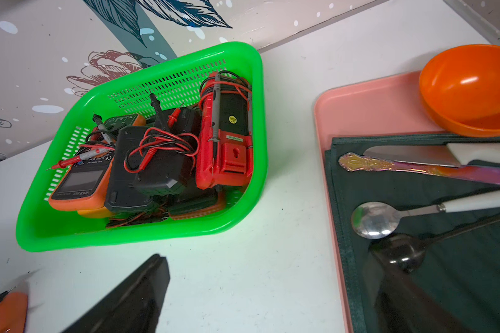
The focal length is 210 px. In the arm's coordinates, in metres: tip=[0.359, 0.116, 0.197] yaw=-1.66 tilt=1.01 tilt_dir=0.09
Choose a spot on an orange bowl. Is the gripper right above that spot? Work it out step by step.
Orange bowl: pixel (487, 90)
Spot straight below the gripper: (309, 271)
Gap right in the image ≈ 0.229 m
Gap up in the image ≈ 0.173 m
Image right, in the arm's axes = (cos(yaw), sin(yaw)) = (cos(-1.66), sin(-1.66)) = (-0.089, -0.996)
Image up, in the arm's axes = (-sin(yaw), cos(yaw)) = (0.996, -0.089)
Move = gap right × image right + gap up × image up = 0.229 × (-0.089, -0.996) + 0.173 × (0.996, -0.089) = (0.152, -0.243) m
Target = tip + move = (0.359, 0.116) + (0.152, -0.243) = (0.511, -0.127) m
Length of the move = √(0.152² + (-0.243)²) = 0.287 m
Lined up (within 0.02 m)? 0.287 ≥ 0.02, so no
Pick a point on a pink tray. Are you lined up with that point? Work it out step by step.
Pink tray: pixel (369, 106)
Spot straight below the gripper: (309, 271)
Gap right in the image ≈ 0.111 m
Gap up in the image ≈ 0.205 m
Image right, in the arm's axes = (cos(yaw), sin(yaw)) = (cos(-1.66), sin(-1.66)) = (-0.089, -0.996)
Image up, in the arm's axes = (-sin(yaw), cos(yaw)) = (0.996, -0.089)
Move = gap right × image right + gap up × image up = 0.111 × (-0.089, -0.996) + 0.205 × (0.996, -0.089) = (0.194, -0.129) m
Target = tip + move = (0.359, 0.116) + (0.194, -0.129) = (0.553, -0.013) m
Length of the move = √(0.194² + (-0.129)²) = 0.233 m
Lined up (within 0.02 m)? 0.233 ≥ 0.02, so no
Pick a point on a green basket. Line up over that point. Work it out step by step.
Green basket: pixel (127, 234)
Spot straight below the gripper: (309, 271)
Gap right in the image ≈ -0.188 m
Gap up in the image ≈ 0.030 m
Image right, in the arm's axes = (cos(yaw), sin(yaw)) = (cos(-1.66), sin(-1.66)) = (-0.089, -0.996)
Image up, in the arm's axes = (-sin(yaw), cos(yaw)) = (0.996, -0.089)
Move = gap right × image right + gap up × image up = -0.188 × (-0.089, -0.996) + 0.030 × (0.996, -0.089) = (0.047, 0.185) m
Target = tip + move = (0.359, 0.116) + (0.047, 0.185) = (0.406, 0.301) m
Length of the move = √(0.047² + 0.185²) = 0.191 m
Already lined up (within 0.02 m)? 0.191 ≥ 0.02, so no
